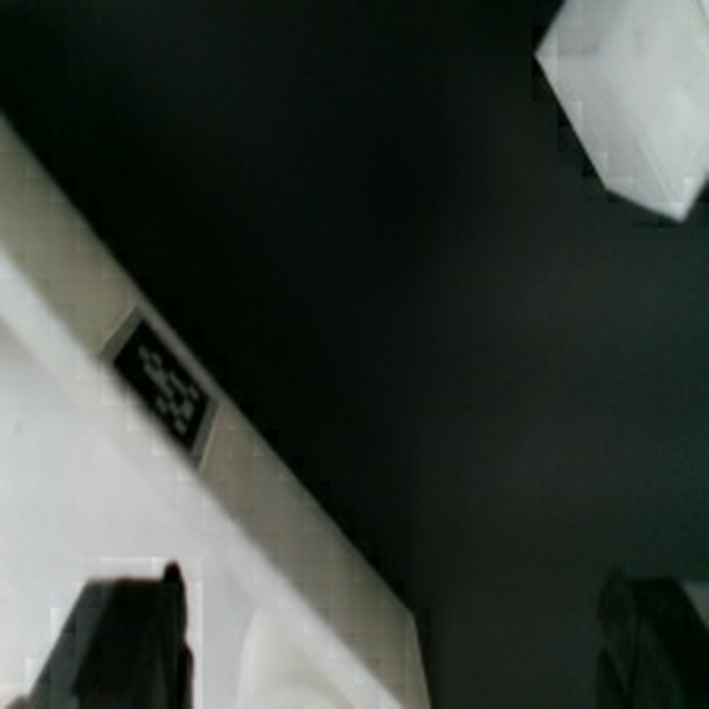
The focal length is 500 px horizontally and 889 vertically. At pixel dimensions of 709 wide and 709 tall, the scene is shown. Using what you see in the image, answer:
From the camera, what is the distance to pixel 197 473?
110 millimetres

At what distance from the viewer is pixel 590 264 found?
0.138 meters

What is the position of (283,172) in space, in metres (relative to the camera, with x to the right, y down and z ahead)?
(-0.019, -0.025, 0.127)

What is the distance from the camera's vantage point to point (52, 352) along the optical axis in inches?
3.95

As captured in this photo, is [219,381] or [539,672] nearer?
[219,381]

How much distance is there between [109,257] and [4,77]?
0.032 m

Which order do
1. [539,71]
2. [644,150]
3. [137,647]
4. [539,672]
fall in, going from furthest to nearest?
[539,672], [539,71], [644,150], [137,647]

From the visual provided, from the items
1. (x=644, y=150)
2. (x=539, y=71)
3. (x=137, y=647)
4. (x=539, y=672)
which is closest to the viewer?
(x=137, y=647)

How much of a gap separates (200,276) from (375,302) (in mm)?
46

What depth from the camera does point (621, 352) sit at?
14.3cm

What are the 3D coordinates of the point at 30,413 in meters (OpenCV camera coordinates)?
(-0.086, 0.009, 0.130)

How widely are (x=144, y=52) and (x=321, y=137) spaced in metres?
0.043

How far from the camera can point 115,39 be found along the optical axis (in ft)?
0.390

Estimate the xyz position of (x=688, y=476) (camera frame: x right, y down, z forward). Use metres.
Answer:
(0.100, 0.022, 0.152)

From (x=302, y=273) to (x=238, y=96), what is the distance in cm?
2.9

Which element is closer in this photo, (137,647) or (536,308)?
(137,647)

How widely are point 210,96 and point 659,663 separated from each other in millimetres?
112

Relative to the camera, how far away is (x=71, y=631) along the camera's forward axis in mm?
71

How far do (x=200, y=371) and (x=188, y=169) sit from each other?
0.096 ft

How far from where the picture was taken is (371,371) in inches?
5.44

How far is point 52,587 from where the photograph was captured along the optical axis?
5.50 inches

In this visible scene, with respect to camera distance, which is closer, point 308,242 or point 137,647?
point 137,647

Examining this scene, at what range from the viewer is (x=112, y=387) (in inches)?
4.05
